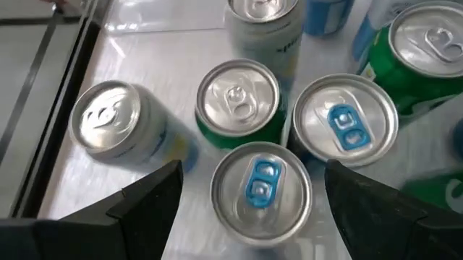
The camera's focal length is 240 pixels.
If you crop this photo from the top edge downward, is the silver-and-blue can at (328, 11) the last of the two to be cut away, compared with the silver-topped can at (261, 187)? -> no
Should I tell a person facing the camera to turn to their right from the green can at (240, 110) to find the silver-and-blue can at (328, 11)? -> no
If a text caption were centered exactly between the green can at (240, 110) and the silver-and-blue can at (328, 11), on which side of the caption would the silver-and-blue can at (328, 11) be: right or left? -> right
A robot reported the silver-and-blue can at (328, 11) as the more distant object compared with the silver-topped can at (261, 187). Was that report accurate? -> yes
